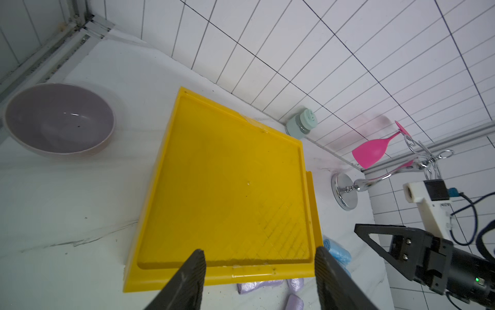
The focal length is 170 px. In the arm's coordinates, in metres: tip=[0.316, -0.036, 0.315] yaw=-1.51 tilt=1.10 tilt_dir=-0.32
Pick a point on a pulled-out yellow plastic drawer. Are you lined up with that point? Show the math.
Pulled-out yellow plastic drawer: at (231, 194)
Going straight down, the gripper lands at: (157, 257)
Offset right in the picture ≈ 0.024 m
Offset up in the picture ≈ 0.056 m
Picture right, in the arm's axes = (cos(yaw), sin(yaw)) = (cos(-1.51), sin(-1.51)) = (0.061, -0.998)
Picture up, in the arm's axes = (-sin(yaw), cos(yaw)) = (0.998, 0.061)
Move = offset right * picture right + offset up * picture up = 0.024 * (0.061, -0.998) + 0.056 * (0.998, 0.061) = (0.057, -0.021) m
Goal = tip + move = (0.316, -0.036) + (0.057, -0.021) = (0.373, -0.057) m
Length of the move = sqrt(0.057^2 + (-0.021)^2) = 0.061 m
Lined up (within 0.02 m)? 0.061 >= 0.02, so no
